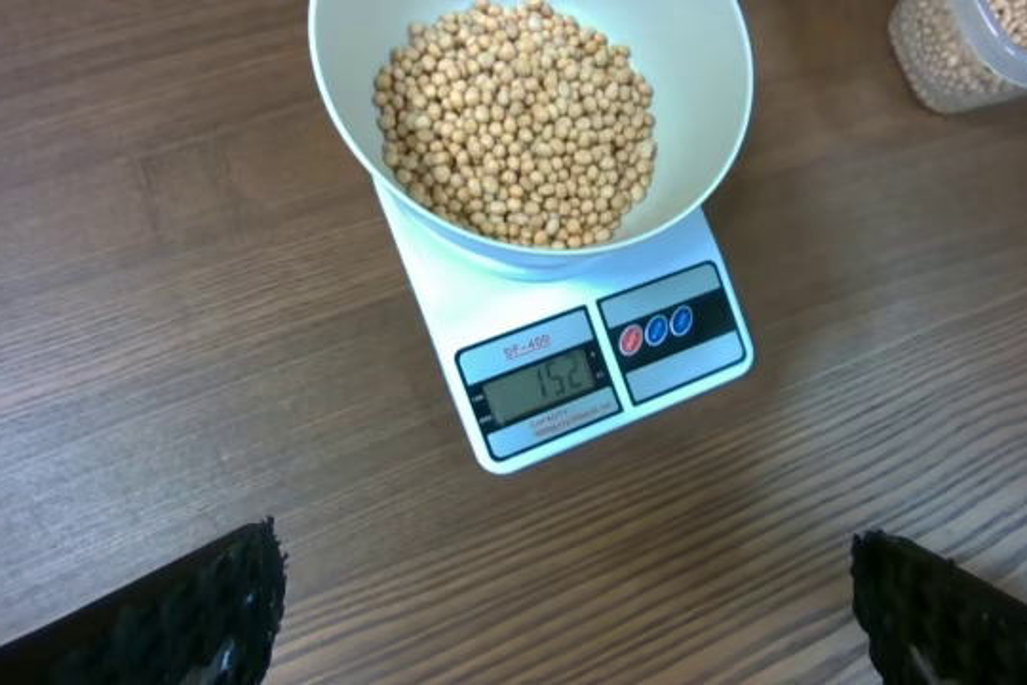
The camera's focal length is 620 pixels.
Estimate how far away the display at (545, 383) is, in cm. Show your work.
Real span ≈ 5.1 cm
Endpoints: (489, 406), (587, 366)
Span in pixels = √((587 − 489)² + (406 − 366)²) = 106 px
Distance = focal length × real span / span in pixels = 620 × 5.1 / 106 = 29.8 cm
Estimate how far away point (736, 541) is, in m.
0.320
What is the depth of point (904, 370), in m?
0.358
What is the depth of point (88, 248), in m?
0.280
